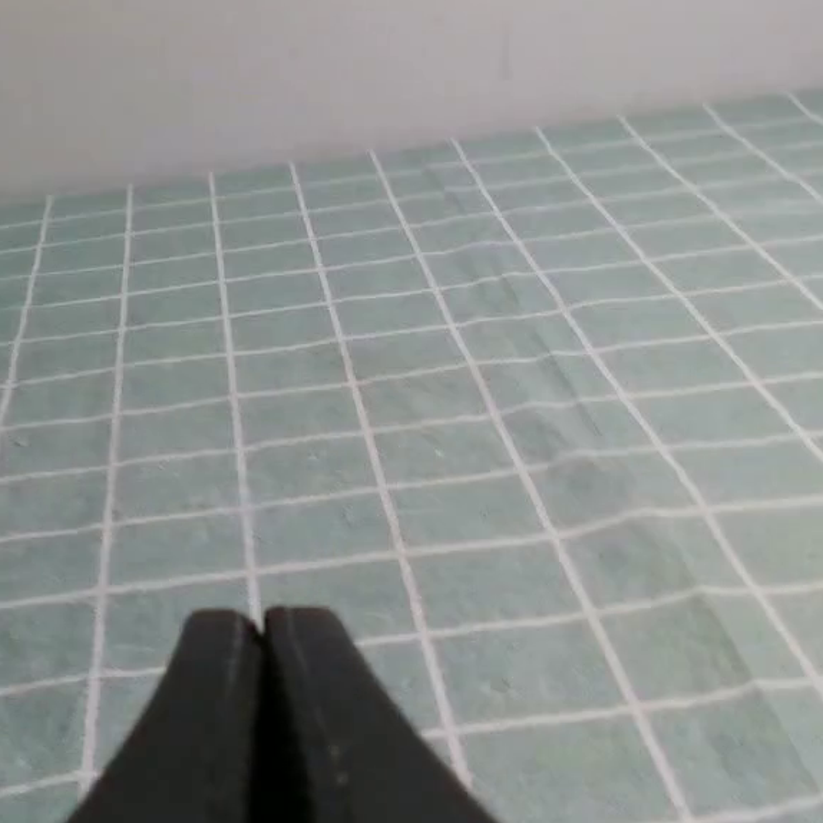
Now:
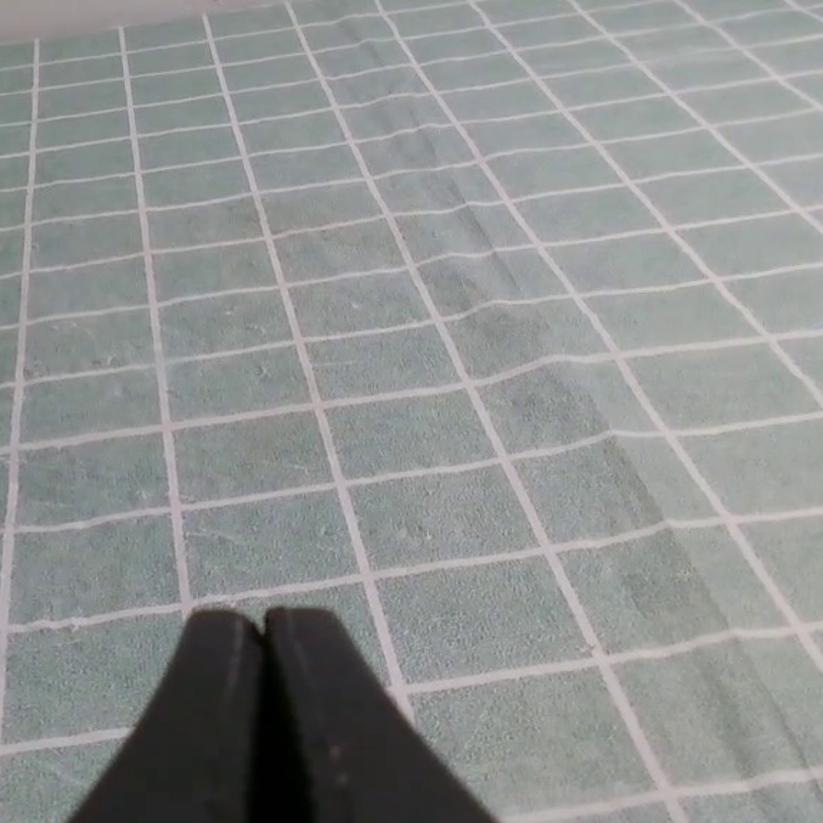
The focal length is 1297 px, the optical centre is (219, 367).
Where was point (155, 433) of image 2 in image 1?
[240, 578]
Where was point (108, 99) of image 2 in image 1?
[197, 244]
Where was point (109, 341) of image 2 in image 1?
[196, 485]
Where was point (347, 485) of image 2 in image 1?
[430, 635]
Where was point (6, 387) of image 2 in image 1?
[95, 529]
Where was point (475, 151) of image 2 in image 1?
[558, 300]
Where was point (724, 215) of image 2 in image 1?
[811, 369]
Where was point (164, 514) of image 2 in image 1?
hidden
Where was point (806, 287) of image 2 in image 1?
out of view
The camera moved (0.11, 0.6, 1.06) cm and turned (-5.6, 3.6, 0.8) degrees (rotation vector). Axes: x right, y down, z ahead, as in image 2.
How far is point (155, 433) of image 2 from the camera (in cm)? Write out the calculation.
Match in image 1: (240, 578)
Lens distortion: small
Without the rotation = (240, 578) rotated by (5.6, -3.6, -0.8) degrees = (161, 450)
Disparity in y = 450 − 433 = 17 px
Pixels from centre = 450 − 367 = 83 px
Depth = (focal length × move down − pixels from centre × move ahead) ÷ disparity = (1297 × 0.6 − 83 × 1.06) ÷ 17 = (778.2 − 87.98) ÷ 17 = 690.22 ÷ 17 = 40.6 cm
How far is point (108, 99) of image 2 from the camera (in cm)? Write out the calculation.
Match in image 1: (197, 244)
Lens distortion: small
Without the rotation = (197, 244) rotated by (5.6, -3.6, -0.8) degrees = (112, 115)
Disparity in y = 115 − 99 = 16 px
Pixels from centre = 115 − 367 = -252 px
Depth = (focal length × move down − pixels from centre × move ahead) ÷ disparity = (1297 × 0.6 − (-252) × 1.06) ÷ 16 = (778.2 − (-267.12)) ÷ 16 = 1045.32 ÷ 16 = 65.3 cm
